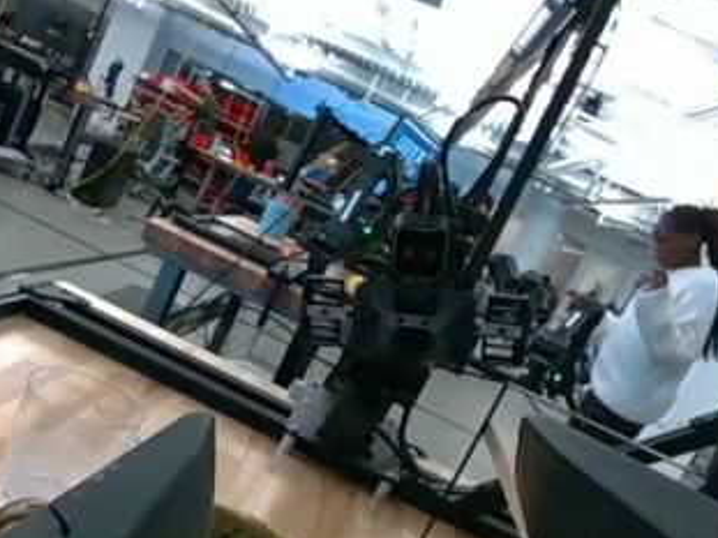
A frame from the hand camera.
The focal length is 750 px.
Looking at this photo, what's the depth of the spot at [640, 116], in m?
5.02
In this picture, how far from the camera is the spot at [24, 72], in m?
5.27
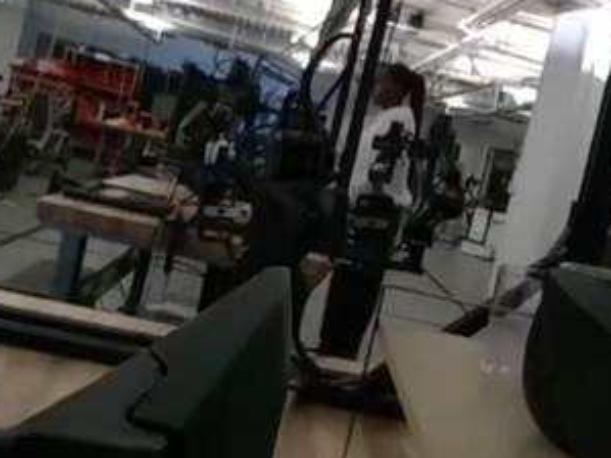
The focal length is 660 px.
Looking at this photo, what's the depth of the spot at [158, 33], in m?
5.58
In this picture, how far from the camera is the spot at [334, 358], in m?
0.85
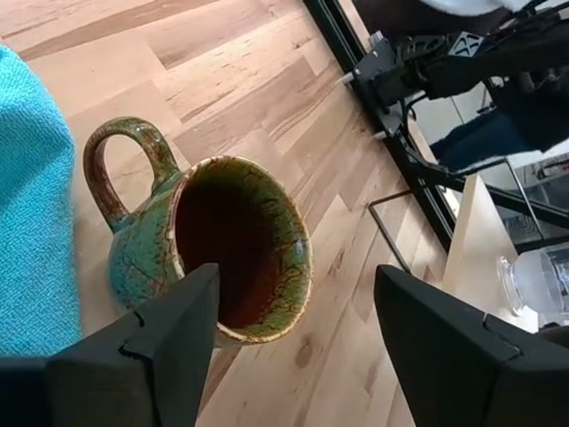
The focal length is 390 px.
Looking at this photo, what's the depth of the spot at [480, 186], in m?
0.45
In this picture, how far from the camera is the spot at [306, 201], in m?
0.45
